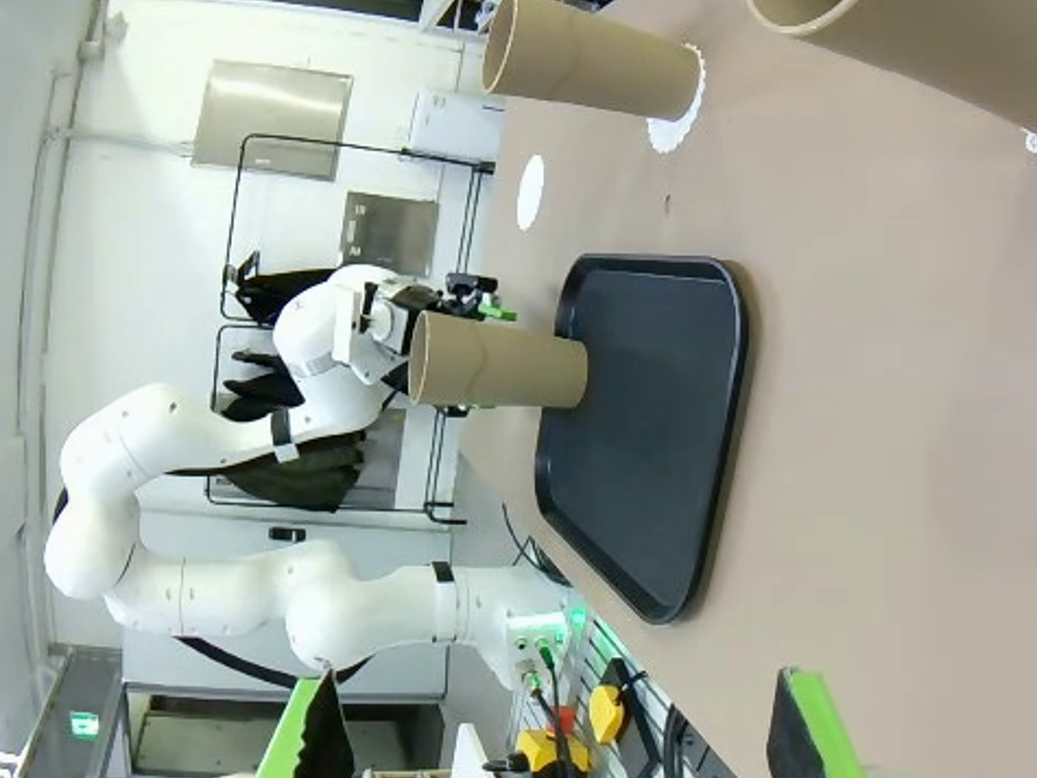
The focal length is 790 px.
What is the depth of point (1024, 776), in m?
0.267
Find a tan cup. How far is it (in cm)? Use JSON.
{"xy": [557, 53], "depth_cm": 52.4}
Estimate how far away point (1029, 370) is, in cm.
28.7
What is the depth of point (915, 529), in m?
0.349
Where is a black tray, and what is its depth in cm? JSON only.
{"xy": [629, 464], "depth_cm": 64.7}
